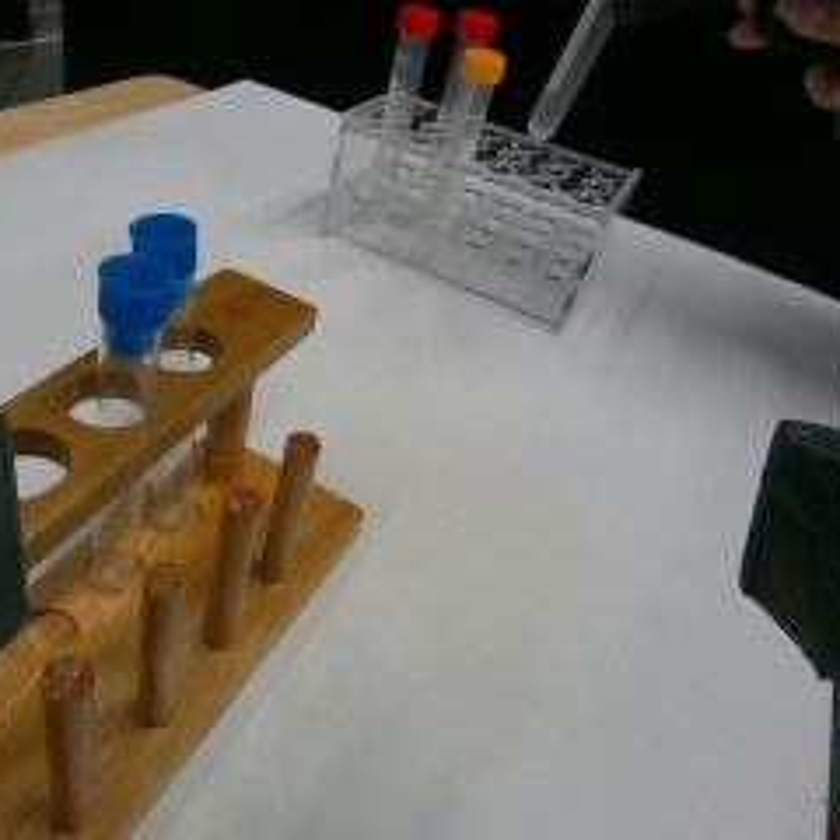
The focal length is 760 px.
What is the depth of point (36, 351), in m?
0.333
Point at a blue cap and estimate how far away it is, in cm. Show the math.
Position in the image: (138, 288)
Opposite edges: (138, 257), (138, 355)
Span in pixels = 355 - 257 = 98 px
Physical span ≈ 2.2 cm
Distance = focal length · physical span / span in pixels = 760 · 2.2 / 98 = 17.1 cm
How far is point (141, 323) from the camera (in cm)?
16.5
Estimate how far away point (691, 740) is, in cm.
23.8
